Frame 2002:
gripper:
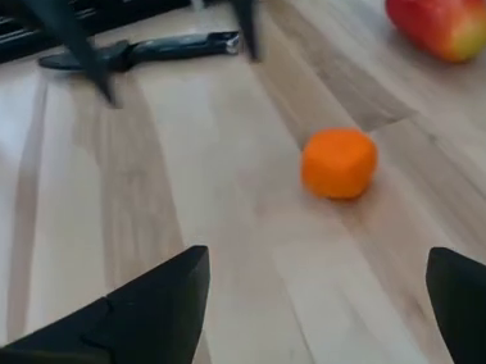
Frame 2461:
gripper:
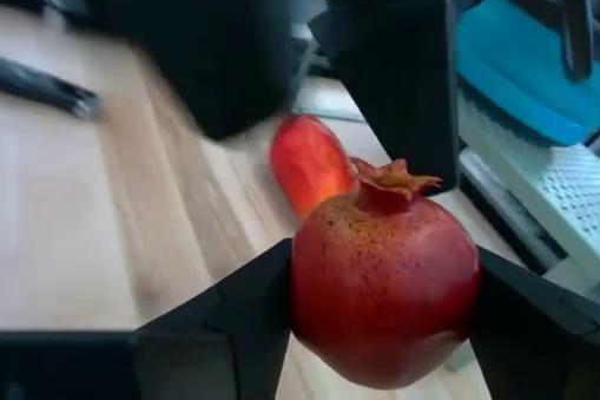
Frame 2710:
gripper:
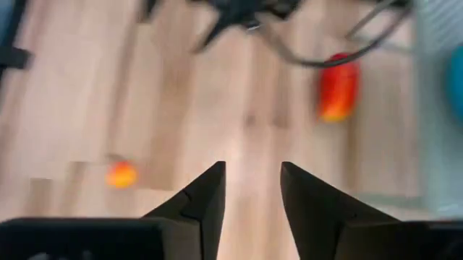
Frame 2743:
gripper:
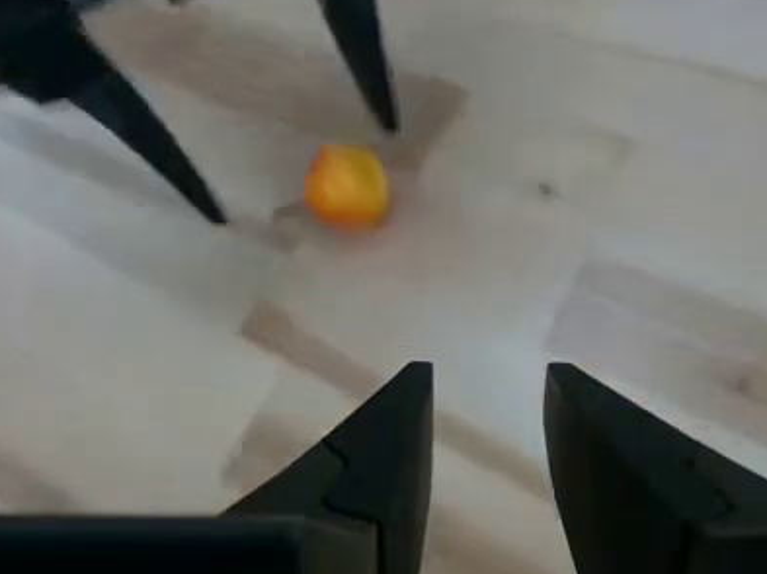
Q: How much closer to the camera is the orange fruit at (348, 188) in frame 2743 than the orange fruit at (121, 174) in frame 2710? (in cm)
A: 8.0 cm
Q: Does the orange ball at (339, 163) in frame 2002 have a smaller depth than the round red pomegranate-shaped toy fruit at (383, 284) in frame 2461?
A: no
